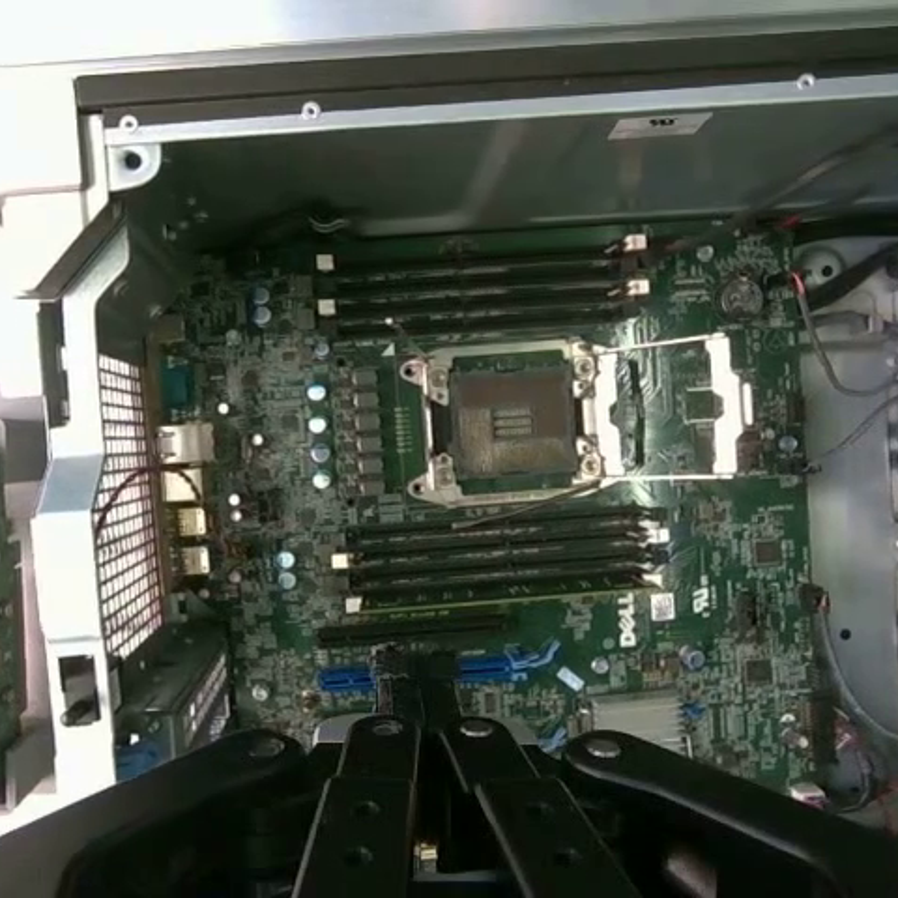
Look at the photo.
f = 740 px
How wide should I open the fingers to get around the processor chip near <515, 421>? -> About 2.3 inches.
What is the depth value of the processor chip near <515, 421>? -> About 13.7 inches from the camera.
